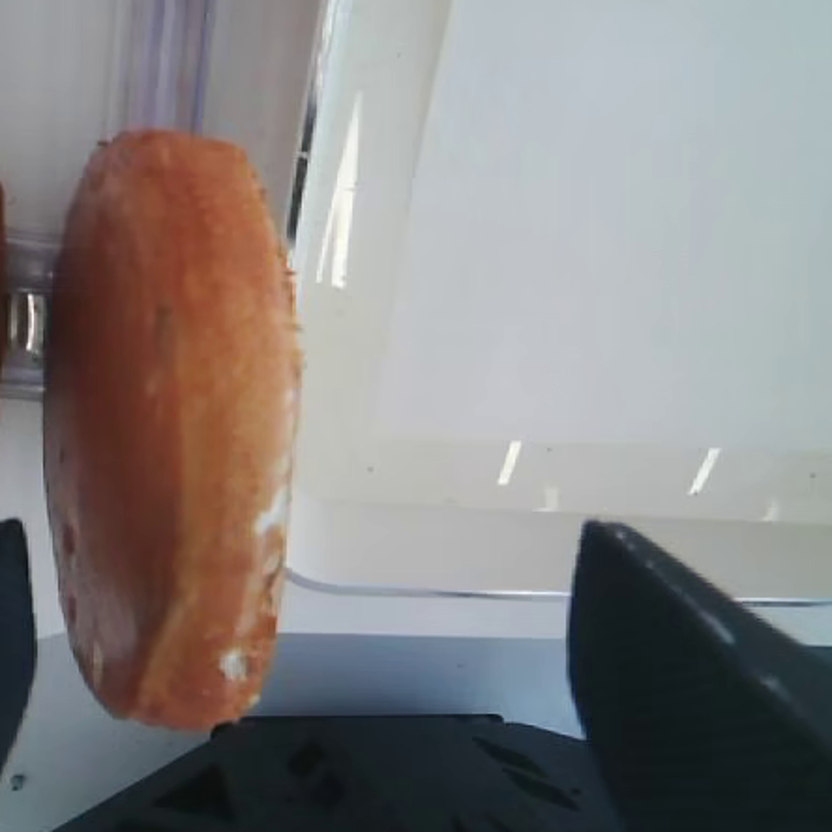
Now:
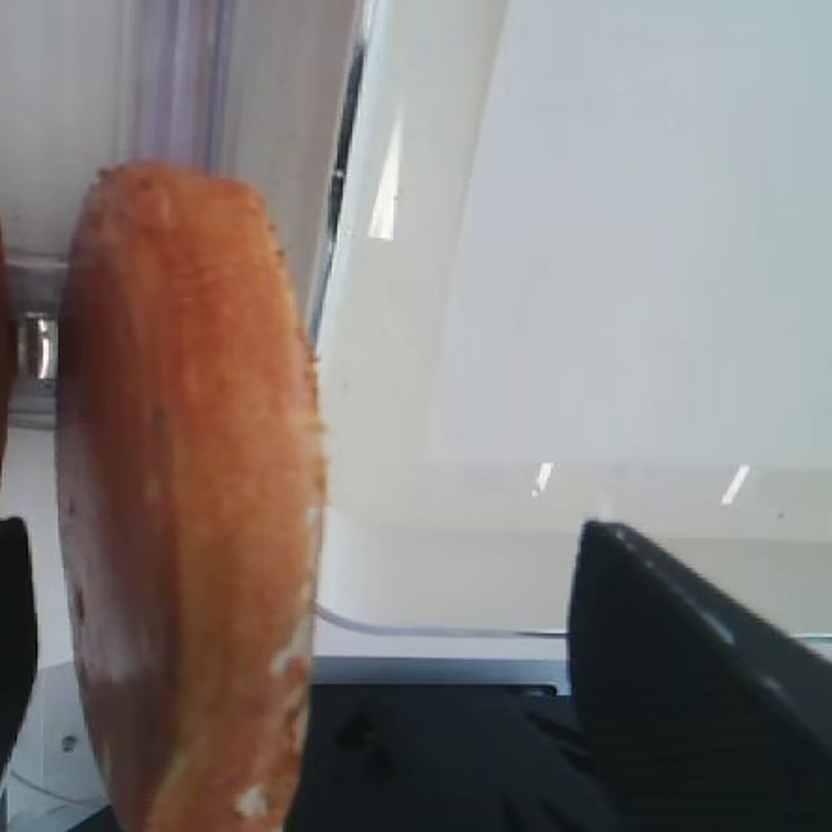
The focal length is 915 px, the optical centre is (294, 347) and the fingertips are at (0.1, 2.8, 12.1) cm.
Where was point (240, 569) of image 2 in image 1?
[231, 437]
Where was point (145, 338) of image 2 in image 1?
[149, 257]
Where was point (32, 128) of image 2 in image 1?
[30, 120]
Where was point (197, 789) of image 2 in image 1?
[188, 648]
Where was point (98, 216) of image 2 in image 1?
[99, 177]
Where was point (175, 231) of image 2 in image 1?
[174, 171]
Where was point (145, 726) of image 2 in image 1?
[144, 589]
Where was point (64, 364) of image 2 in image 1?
[52, 333]
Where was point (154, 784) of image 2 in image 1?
[151, 647]
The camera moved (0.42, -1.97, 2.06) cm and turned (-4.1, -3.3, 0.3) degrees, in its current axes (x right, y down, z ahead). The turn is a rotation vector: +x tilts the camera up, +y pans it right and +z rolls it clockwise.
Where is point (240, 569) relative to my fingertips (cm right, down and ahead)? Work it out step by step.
In image 1: (231, 437)
Lens distortion: small
Corrected for the turn = (231, 437) rotated by (4.1, 3.3, -0.3) degrees = (284, 371)
Disparity in y = 371 − 569 = -198 px
Pixels from centre = 371 − 347 = 24 px
Depth = (focal length × move down − pixels from centre × move ahead) ÷ disparity = (915 × (-1.97) − 24 × 2.06) ÷ (-198) = (-1802.55 − 49.44) ÷ (-198) = -1851.99 ÷ (-198) = 9.4 cm
Right of the camera = (x − centre x) × depth ÷ focal length = (240 − 294) × 9.4 ÷ 915 = -0.6 cm
Down from the camera = (y − centre y) × depth ÷ focal length = (569 − 347) × 9.4 ÷ 915 = 2.3 cm
From the fingertips = (right, down, depth) − fingertips = (-0.6, 2.3, 9.4) − (0.1, 2.8, 12.1) = (-0.7, -0.5, -2.7) cm
Would the fingertips close on that exact spot? maybe
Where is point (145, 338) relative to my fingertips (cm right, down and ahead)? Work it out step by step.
In image 1: (149, 257)
Lens distortion: small
Corrected for the turn = (149, 257) rotated by (4.1, 3.3, -0.3) degrees = (201, 192)
Disparity in y = 192 − 338 = -146 px
Pixels from centre = 192 − 347 = -155 px
Depth = (focal length × move down − pixels from centre × move ahead) ÷ disparity = (915 × (-1.97) − (-155) × 2.06) ÷ (-146) = (-1802.55 − (-319.3)) ÷ (-146) = -1483.25 ÷ (-146) = 10.2 cm
Right of the camera = (x − centre x) × depth ÷ focal length = (145 − 294) × 10.2 ÷ 915 = -1.7 cm
Down from the camera = (y − centre y) × depth ÷ focal length = (338 − 347) × 10.2 ÷ 915 = -0.1 cm
From the fingertips = (right, down, depth) − fingertips = (-1.7, -0.1, 10.2) − (0.1, 2.8, 12.1) = (-1.8, -2.9, -1.9) cm
Would the fingertips close on that exact spot? no
